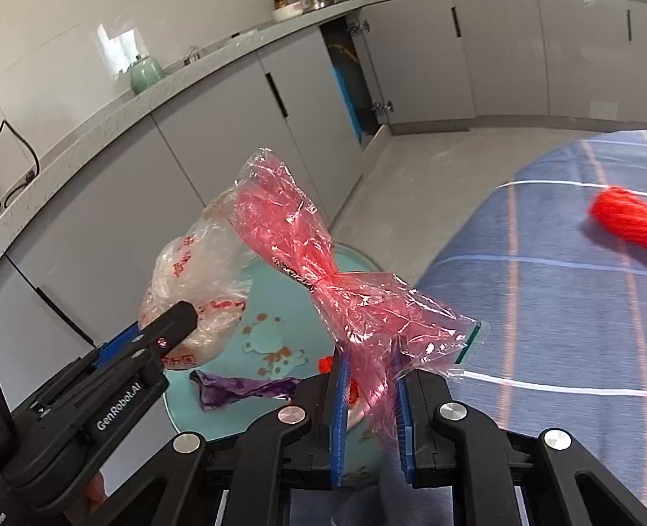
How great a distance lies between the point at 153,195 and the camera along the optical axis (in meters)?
0.629

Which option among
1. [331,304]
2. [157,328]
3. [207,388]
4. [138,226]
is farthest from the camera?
[138,226]

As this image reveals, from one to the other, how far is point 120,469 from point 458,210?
4.275 ft

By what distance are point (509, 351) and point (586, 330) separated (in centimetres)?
5.3

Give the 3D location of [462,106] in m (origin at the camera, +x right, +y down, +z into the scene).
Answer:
(0.663, -0.774, 1.460)

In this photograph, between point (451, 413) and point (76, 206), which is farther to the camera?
point (76, 206)

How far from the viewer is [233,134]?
0.797m

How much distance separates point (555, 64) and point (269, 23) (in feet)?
4.677

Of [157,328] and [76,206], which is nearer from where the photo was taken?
[157,328]

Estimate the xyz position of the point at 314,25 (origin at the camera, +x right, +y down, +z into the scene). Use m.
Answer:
(-0.057, -0.846, 1.017)

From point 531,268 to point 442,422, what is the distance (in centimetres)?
17.2

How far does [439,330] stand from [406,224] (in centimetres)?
115.6

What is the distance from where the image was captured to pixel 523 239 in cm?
21.6

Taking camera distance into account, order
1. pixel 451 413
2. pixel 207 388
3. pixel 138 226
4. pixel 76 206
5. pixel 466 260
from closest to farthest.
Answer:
pixel 451 413 < pixel 466 260 < pixel 207 388 < pixel 76 206 < pixel 138 226

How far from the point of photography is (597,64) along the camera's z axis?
3.136 ft

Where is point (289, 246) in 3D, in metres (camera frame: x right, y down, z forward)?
(-0.012, -0.006, 0.126)

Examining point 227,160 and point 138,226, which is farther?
point 227,160

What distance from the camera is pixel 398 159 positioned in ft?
5.135

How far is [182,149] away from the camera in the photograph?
67.5 cm

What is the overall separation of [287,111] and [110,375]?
0.991m

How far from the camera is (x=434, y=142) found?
1.568 meters

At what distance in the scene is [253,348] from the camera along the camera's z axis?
1.293 ft

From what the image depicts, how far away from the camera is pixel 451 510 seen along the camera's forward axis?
0.114 m
